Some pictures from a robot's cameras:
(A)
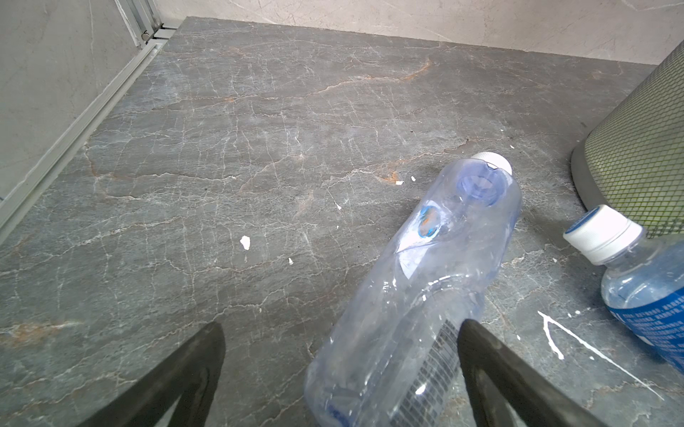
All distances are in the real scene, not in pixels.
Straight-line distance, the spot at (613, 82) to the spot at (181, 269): 58.0 cm.
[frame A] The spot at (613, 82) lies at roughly 35.3 cm from the camera.
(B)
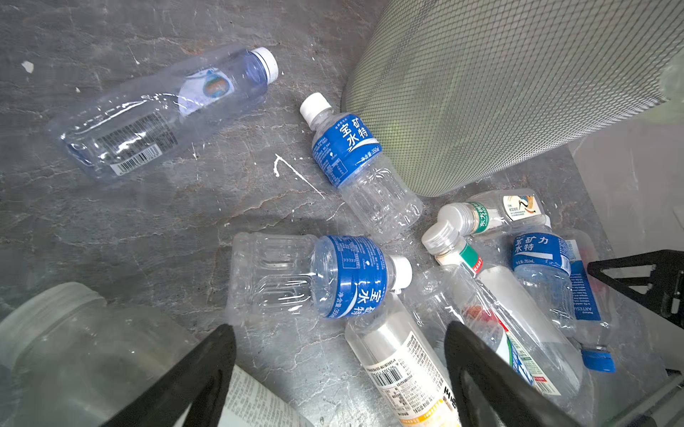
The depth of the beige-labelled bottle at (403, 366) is 18.8 cm.
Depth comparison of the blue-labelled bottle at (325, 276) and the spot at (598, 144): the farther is the spot at (598, 144).
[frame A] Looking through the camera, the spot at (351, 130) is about 23.9 cm away.
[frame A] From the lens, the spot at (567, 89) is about 32.7 cm away.
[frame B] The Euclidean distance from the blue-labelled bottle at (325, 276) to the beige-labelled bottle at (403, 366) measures 9.1 cm.
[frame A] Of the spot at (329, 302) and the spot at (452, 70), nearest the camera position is the spot at (329, 302).
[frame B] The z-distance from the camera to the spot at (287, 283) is 16.8 cm.
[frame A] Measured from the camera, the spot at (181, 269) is 15.3 cm away.
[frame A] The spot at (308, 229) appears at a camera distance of 17.5 cm.
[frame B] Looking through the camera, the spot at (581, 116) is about 17.3 cm away.
